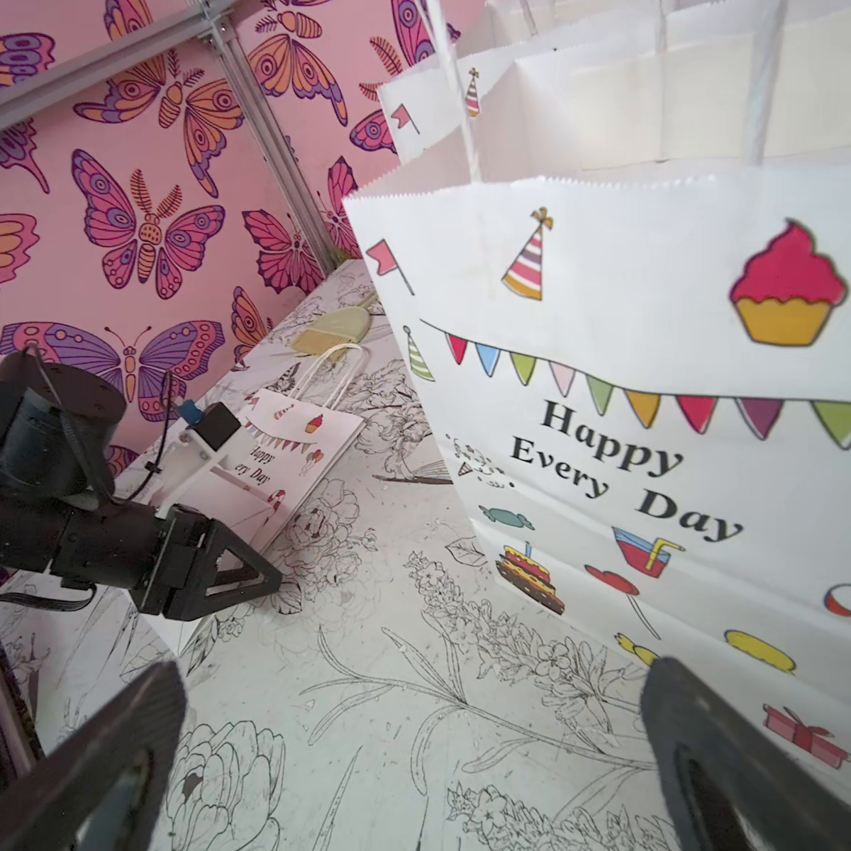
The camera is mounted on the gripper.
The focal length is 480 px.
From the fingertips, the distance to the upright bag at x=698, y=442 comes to 11.1 centimeters.
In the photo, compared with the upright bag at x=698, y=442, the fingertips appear lower.
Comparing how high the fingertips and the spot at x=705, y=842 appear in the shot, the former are higher.
